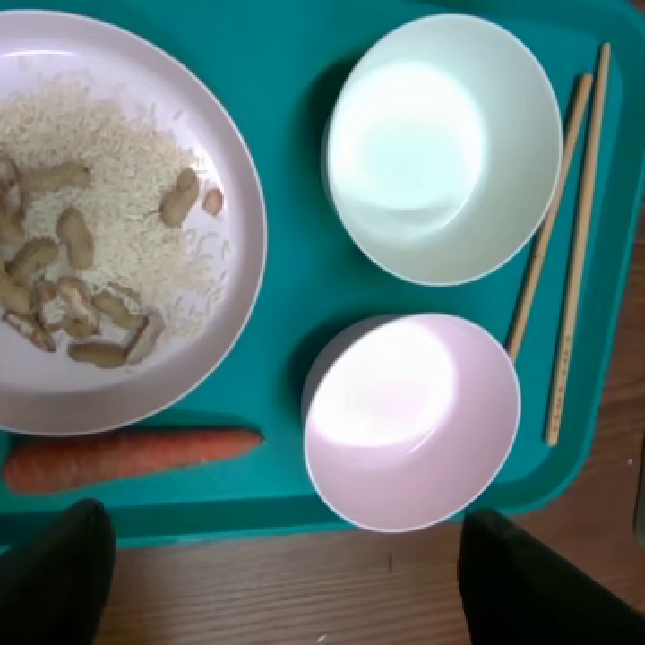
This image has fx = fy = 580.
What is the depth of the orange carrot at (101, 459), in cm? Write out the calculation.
True size: about 12.7 cm
Edges: (3, 469), (260, 443)
Apparent size = sqrt((260 - 3)^2 + (469 - 443)^2) = 258 px
Distance from the camera = focal length * true size / apparent size = 580 * 12.7 / 258 = 28.6 cm
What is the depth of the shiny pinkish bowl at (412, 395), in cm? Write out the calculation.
True size: about 11.5 cm
Edges: (305, 427), (518, 418)
Apparent size = sqrt((518 - 305)^2 + (427 - 418)^2) = 213 px
Distance from the camera = focal length * true size / apparent size = 580 * 11.5 / 213 = 31.3 cm
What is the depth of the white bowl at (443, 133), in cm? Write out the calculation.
True size: about 11.5 cm
Edges: (333, 112), (554, 186)
Apparent size = sqrt((554 - 333)^2 + (186 - 112)^2) = 233 px
Distance from the camera = focal length * true size / apparent size = 580 * 11.5 / 233 = 28.6 cm
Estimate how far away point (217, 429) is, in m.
0.315
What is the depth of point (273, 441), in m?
0.333
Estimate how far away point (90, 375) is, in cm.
29.1
